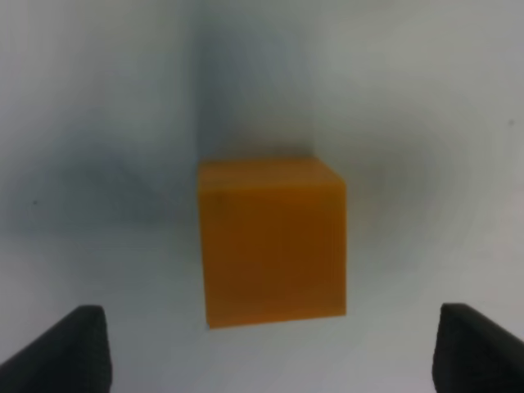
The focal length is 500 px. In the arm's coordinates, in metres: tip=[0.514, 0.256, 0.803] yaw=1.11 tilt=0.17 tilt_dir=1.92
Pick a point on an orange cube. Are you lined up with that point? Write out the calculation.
Orange cube: at (273, 213)
Spot straight below the gripper: (270, 287)
Error right in the image ≈ 0.001 m
Error up in the image ≈ 0.022 m
Image right, in the arm's axes = (cos(yaw), sin(yaw)) = (cos(1.11), sin(1.11)) = (0.445, 0.896)
Image up, in the arm's axes = (-sin(yaw), cos(yaw)) = (-0.896, 0.445)
Move = error right · image right + error up · image up = 0.001 · (0.445, 0.896) + 0.022 · (-0.896, 0.445) = (-0.019, 0.011) m
Goal = tip + move = (0.514, 0.256) + (-0.019, 0.011) = (0.495, 0.267) m
Distance to move = √((-0.019)² + 0.011²) = 0.022 m
Lined up (within 0.02 m)? 0.022 ≥ 0.02, so no
